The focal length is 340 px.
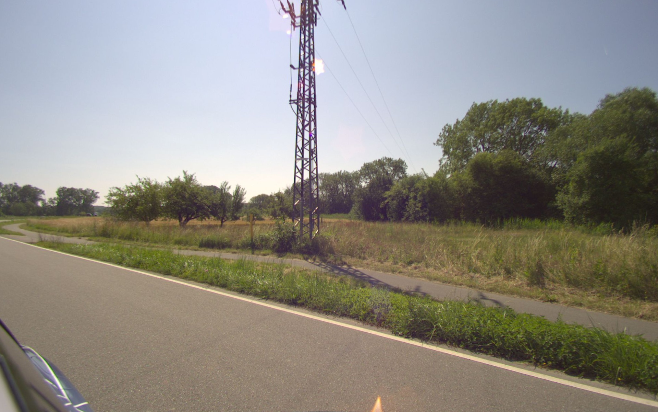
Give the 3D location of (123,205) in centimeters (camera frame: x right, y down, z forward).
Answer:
(-1878, 8, 3210)

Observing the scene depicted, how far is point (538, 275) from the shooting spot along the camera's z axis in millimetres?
8428

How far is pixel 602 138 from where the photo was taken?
30978 millimetres

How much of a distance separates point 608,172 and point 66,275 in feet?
117

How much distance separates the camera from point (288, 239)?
1610 centimetres

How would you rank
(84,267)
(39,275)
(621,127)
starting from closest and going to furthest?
1. (39,275)
2. (84,267)
3. (621,127)

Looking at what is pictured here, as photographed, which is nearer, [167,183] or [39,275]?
[39,275]

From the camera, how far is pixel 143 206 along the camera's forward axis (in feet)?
108

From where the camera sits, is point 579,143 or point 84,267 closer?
point 84,267

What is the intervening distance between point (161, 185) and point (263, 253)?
22.5m

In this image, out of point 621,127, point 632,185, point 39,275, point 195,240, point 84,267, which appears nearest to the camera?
point 39,275

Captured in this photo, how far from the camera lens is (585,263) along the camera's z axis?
8.00m

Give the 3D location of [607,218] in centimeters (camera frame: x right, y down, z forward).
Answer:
(2229, 107, 2688)

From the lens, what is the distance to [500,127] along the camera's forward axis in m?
43.9

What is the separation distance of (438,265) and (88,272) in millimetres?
10134

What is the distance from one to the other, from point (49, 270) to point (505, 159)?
37983mm

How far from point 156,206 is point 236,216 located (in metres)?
9.62

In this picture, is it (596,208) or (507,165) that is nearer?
(596,208)

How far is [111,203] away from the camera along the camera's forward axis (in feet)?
110

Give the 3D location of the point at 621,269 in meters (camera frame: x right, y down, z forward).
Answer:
(6.46, 1.35, 7.43)

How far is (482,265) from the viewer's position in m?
9.98

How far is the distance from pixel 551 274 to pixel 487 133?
40.2m

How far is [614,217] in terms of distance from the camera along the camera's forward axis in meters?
26.7
